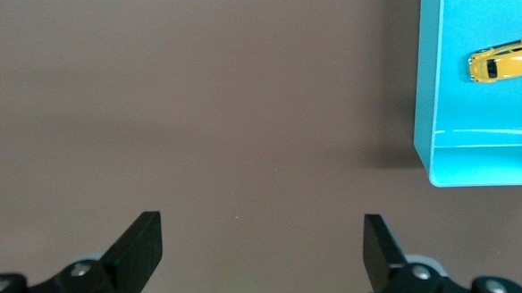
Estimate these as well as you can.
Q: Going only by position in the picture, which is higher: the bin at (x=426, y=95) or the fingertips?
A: the bin at (x=426, y=95)
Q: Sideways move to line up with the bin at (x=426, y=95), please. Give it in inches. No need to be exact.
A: 8 inches to the right
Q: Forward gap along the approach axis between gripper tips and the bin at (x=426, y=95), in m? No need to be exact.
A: about 0.28 metres
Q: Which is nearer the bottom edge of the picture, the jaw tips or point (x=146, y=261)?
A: point (x=146, y=261)
